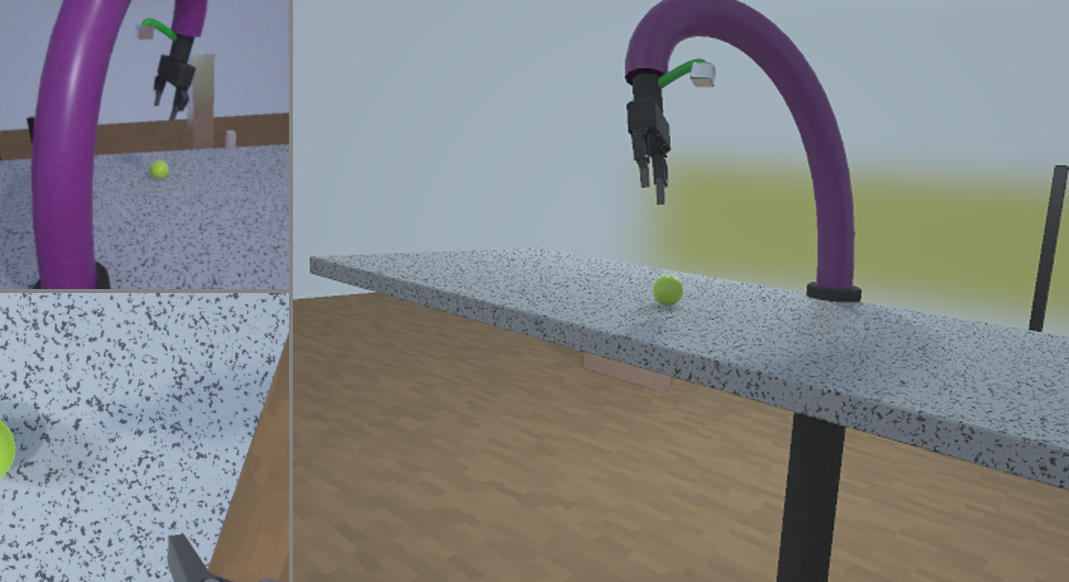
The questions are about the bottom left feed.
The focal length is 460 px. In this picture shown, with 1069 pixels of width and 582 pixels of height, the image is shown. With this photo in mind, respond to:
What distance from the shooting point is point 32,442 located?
296mm

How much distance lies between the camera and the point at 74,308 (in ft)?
0.993

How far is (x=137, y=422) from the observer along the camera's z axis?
32.5 cm

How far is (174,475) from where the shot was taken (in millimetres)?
339

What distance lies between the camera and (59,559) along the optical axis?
0.308m

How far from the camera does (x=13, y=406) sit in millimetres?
290

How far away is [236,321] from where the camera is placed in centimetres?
35.3
